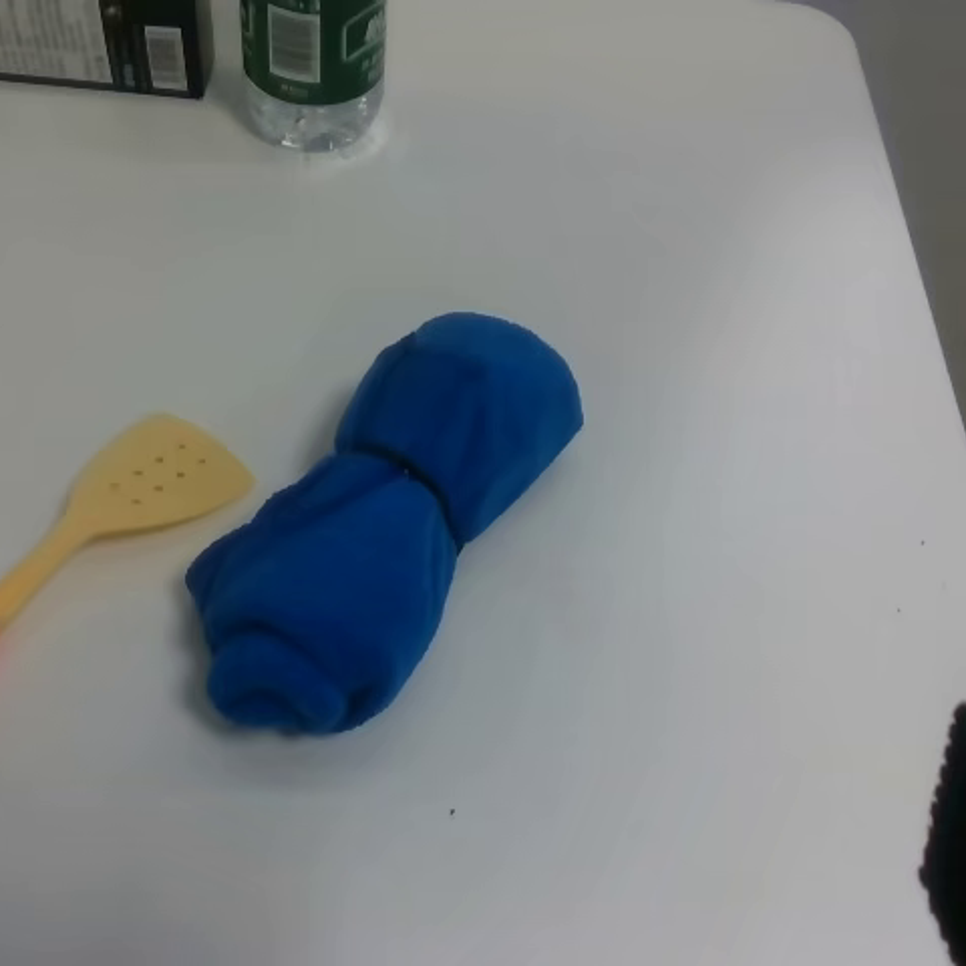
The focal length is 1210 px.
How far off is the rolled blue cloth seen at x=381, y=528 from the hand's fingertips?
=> 251 mm
